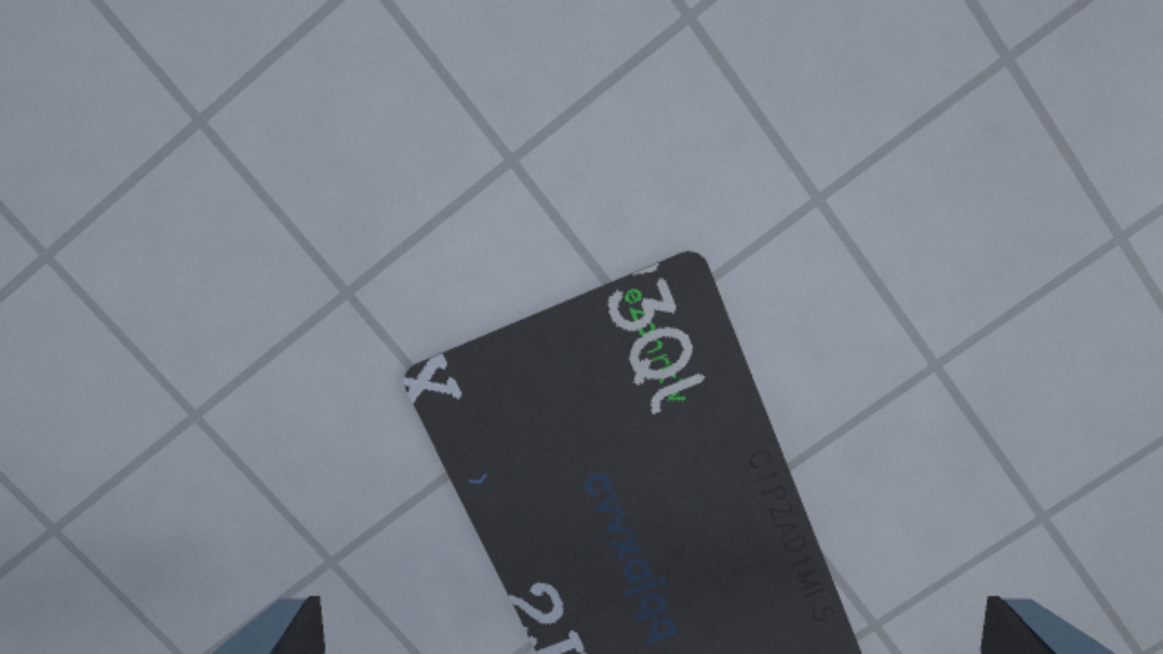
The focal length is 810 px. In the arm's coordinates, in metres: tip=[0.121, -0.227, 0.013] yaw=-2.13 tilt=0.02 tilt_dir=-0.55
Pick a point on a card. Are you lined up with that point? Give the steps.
Card: at (631, 476)
Spot straight below the gripper: (642, 552)
Error right in the picture ~ -0.002 m
Error up in the picture ~ 0.014 m
Picture right, in the arm's axes = (cos(yaw), sin(yaw)) = (cos(-2.13), sin(-2.13)) = (-0.531, -0.848)
Picture up, in the arm's axes = (-sin(yaw), cos(yaw)) = (0.848, -0.531)
Move = error right * picture right + error up * picture up = -0.002 * (-0.531, -0.848) + 0.014 * (0.848, -0.531) = (0.013, -0.006) m
Target = tip + move = (0.121, -0.227) + (0.013, -0.006) = (0.134, -0.233) m
Distance to move = sqrt(0.013**2 + (-0.006)**2) = 0.014 m
Lined up (within 0.02 m)? 0.014 < 0.02, so yes
